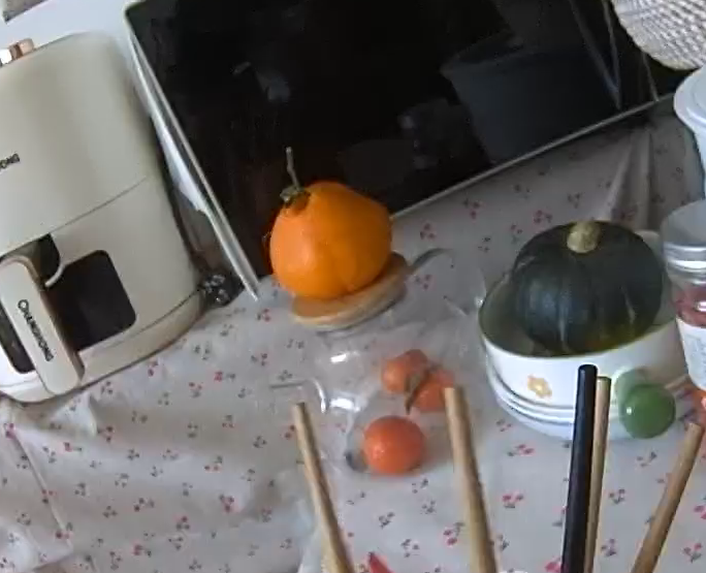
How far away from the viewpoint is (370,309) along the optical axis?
0.493m

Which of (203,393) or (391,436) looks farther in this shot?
(203,393)

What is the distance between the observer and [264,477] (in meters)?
0.692

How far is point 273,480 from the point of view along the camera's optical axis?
69.5 cm

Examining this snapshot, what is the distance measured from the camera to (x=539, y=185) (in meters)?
0.675

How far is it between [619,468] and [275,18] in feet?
1.311

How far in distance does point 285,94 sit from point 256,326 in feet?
0.683

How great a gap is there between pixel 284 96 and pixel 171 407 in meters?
0.292

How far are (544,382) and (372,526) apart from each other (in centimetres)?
15.0

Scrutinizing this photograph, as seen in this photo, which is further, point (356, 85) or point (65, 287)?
point (65, 287)

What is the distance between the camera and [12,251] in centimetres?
60.6

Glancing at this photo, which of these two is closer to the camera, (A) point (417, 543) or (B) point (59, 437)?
(A) point (417, 543)

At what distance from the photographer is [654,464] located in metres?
0.425

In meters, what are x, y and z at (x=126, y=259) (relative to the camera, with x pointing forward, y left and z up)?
(0.652, 0.199, 0.027)

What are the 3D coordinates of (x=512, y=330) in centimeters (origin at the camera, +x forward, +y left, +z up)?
(48.9, -10.3, -2.8)

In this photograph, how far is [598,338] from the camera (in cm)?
44.8

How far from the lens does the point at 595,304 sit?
448 millimetres

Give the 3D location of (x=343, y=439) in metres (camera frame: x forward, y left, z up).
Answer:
(0.537, 0.008, -0.108)

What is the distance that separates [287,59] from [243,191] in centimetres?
10.7

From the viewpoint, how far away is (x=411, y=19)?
1.889 feet

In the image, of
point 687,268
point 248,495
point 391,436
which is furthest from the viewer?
point 248,495

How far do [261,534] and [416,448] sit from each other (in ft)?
0.840

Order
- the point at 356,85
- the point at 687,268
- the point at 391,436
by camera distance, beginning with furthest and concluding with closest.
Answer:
the point at 356,85, the point at 391,436, the point at 687,268
